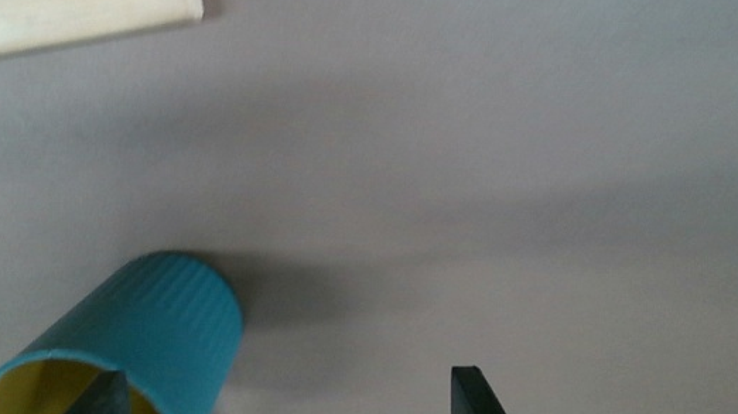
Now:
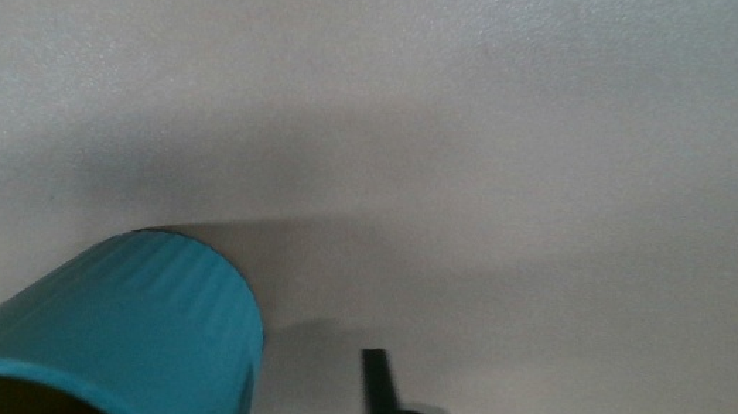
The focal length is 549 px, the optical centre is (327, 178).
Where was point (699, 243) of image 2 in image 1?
[535, 267]
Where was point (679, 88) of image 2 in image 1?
[521, 166]
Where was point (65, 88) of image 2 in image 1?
[114, 150]
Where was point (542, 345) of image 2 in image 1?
[432, 330]
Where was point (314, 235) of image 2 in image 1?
[280, 252]
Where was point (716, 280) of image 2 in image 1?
[546, 291]
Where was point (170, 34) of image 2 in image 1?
[185, 119]
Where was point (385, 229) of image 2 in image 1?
[327, 250]
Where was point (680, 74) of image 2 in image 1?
[521, 157]
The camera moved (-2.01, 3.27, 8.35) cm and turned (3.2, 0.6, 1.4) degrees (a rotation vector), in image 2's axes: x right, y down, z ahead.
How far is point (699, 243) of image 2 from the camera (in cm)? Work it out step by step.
Match in image 1: (535, 267)
Lens distortion: small
Without the rotation = (535, 267) rotated by (-3.2, -0.6, -1.4) degrees = (533, 293)
Disparity in x = 533 - 699 = -166 px
Pixels from centre = 533 - 327 = 206 px
Depth = (focal length · move right - pixels from centre · move ahead) / disparity = (549 · (-2.01) - 206 · 8.35) / (-166) = (-1103.49 - 1720.1) / (-166) = -2823.59 / (-166) = 17.0 cm
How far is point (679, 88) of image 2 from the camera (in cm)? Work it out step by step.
Match in image 1: (521, 166)
Lens distortion: small
Without the rotation = (521, 166) rotated by (-3.2, -0.6, -1.4) degrees = (515, 192)
Disparity in x = 515 - 679 = -164 px
Pixels from centre = 515 - 327 = 188 px
Depth = (focal length · move right - pixels from centre · move ahead) / disparity = (549 · (-2.01) - 188 · 8.35) / (-164) = (-1103.49 - 1569.8) / (-164) = -2673.29 / (-164) = 16.3 cm
